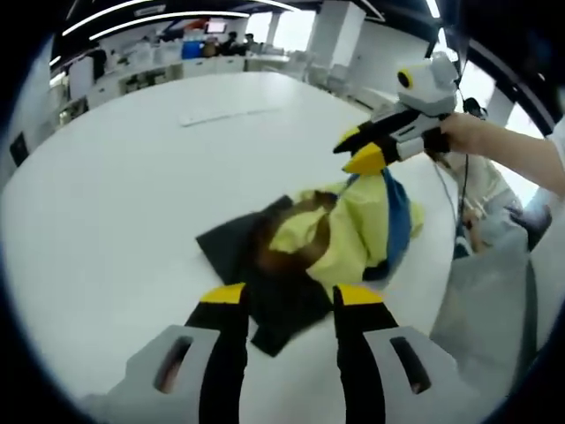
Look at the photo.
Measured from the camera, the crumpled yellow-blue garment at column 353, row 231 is 167 millimetres away.
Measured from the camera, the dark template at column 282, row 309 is 145 millimetres away.
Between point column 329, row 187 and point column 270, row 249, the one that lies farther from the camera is point column 329, row 187.
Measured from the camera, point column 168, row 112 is 382 millimetres away.
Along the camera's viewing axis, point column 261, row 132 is 373 millimetres out.
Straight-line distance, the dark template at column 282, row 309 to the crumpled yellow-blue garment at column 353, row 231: 95 millimetres.
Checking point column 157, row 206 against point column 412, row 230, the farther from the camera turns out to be point column 412, row 230.
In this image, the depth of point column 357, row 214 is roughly 170 millimetres.
